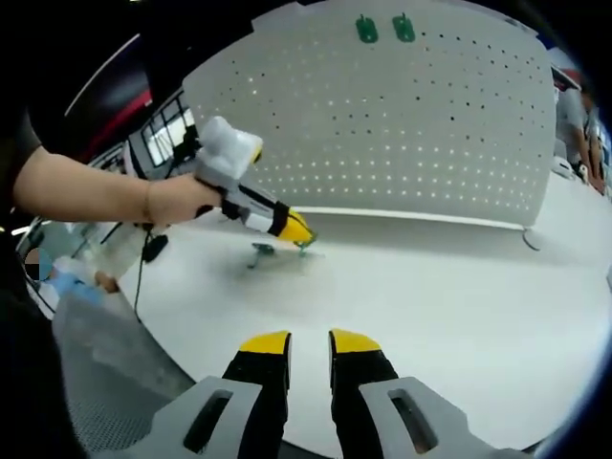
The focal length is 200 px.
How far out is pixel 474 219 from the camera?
27.2cm

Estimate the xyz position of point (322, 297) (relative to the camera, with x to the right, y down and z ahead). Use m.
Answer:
(0.017, 0.077, 0.248)

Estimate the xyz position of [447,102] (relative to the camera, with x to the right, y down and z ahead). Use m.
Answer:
(0.189, -0.184, 0.184)

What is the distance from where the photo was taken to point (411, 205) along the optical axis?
315 millimetres

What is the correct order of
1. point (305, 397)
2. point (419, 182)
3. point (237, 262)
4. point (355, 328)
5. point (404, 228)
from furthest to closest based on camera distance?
point (237, 262), point (404, 228), point (419, 182), point (355, 328), point (305, 397)

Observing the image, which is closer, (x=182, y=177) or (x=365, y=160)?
(x=182, y=177)

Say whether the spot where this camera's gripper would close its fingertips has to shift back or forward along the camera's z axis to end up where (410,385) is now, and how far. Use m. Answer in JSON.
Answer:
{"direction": "back", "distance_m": 0.079}

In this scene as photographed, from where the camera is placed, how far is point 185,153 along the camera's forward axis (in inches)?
92.79

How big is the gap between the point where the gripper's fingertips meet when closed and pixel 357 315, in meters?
0.106

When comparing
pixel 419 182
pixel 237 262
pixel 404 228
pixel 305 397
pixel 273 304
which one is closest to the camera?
pixel 305 397

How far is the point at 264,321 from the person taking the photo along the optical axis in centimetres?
23.5

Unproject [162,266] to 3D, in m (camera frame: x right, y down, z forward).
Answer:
(-0.349, 0.071, 0.385)

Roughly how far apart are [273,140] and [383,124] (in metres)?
0.195

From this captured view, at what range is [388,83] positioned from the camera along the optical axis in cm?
20.4

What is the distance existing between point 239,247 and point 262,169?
162mm

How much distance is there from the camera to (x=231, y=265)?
0.335 meters

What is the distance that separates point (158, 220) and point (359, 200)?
12.67 inches

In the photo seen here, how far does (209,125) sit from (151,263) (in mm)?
429

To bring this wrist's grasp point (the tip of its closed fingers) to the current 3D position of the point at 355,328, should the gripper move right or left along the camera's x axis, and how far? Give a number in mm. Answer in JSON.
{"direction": "right", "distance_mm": 39}

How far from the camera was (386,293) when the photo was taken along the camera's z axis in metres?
0.230

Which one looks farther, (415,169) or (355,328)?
(415,169)

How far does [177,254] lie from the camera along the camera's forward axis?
406 millimetres

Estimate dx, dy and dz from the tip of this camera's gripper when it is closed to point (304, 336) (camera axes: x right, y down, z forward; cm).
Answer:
(-1.7, 5.7, 8.3)

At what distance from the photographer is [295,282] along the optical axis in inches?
10.90

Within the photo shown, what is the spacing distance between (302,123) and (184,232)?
424mm

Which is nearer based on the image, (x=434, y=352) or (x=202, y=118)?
(x=434, y=352)

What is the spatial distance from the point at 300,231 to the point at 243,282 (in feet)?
0.399
